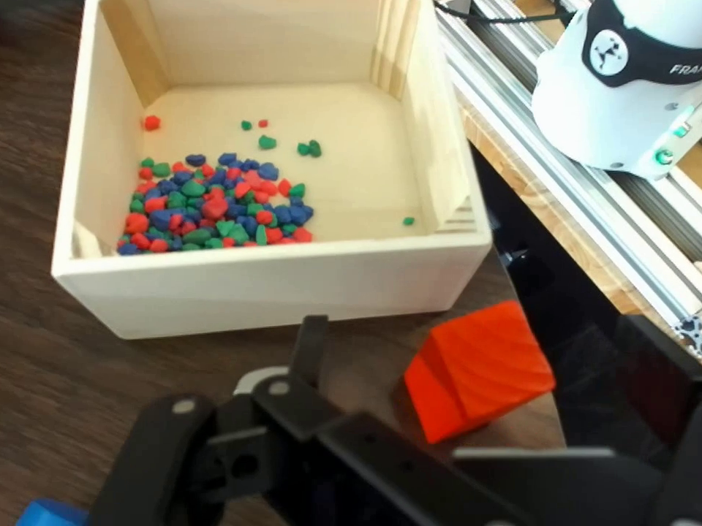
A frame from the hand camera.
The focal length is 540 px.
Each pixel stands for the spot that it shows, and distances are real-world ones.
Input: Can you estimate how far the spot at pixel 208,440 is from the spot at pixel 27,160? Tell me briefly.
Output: 20.0 centimetres or so.
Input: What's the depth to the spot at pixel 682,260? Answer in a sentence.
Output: The spot at pixel 682,260 sits about 51.1 centimetres away.
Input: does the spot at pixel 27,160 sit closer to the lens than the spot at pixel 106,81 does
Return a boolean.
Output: false
